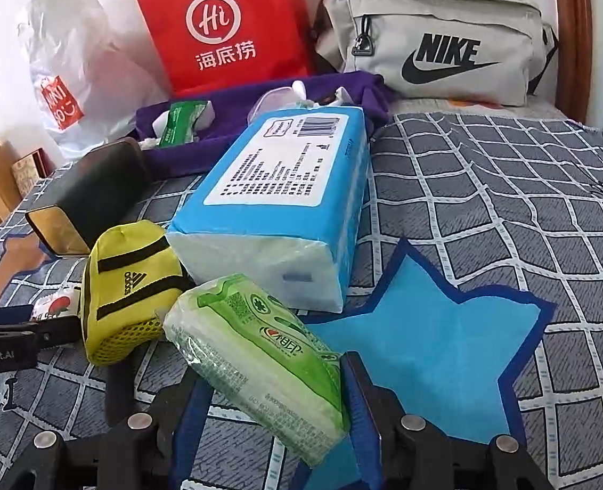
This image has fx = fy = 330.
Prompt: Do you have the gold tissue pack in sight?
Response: no

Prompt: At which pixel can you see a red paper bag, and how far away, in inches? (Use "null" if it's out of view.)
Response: column 222, row 40, 16in

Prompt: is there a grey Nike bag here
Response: yes

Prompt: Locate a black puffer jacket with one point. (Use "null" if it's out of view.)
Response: null

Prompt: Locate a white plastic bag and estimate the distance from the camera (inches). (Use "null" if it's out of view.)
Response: column 73, row 68, 14in

